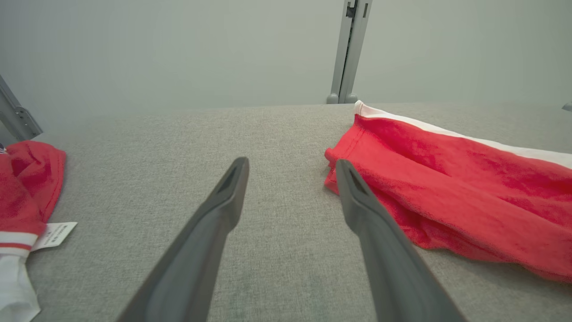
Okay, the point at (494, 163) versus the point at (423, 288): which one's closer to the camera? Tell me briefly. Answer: The point at (423, 288) sits closer.
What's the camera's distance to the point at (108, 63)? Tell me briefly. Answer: Around 0.574 metres.
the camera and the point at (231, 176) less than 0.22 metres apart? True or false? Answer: true
